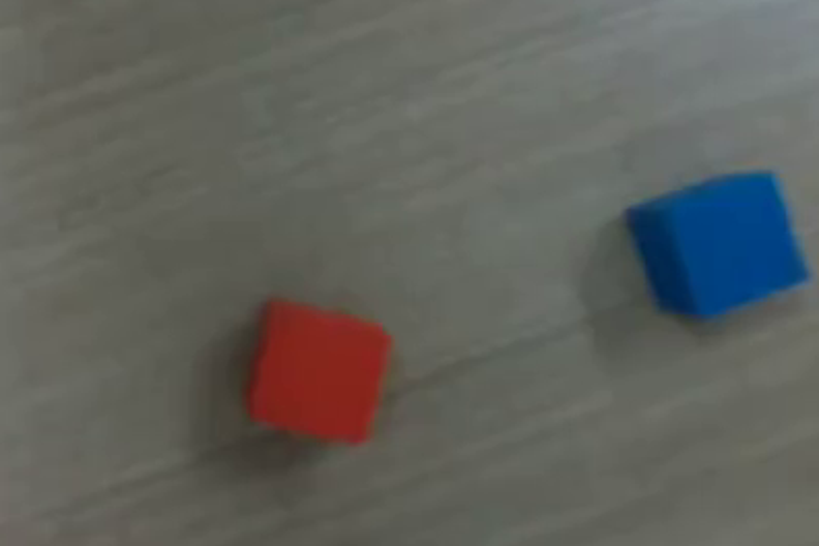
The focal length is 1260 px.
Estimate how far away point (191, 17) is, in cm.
28.5
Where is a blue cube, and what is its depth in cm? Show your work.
Location: (716, 245)
Edges: (644, 272), (790, 219)
Size in the image = √((790 − 644)² + (272 − 219)²) = 155 px
True size ≈ 3.4 cm
Distance = focal length × true size / size in the image = 1260 × 3.4 / 155 = 27.6 cm
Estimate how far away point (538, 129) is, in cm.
29.4
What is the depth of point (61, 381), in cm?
28.4
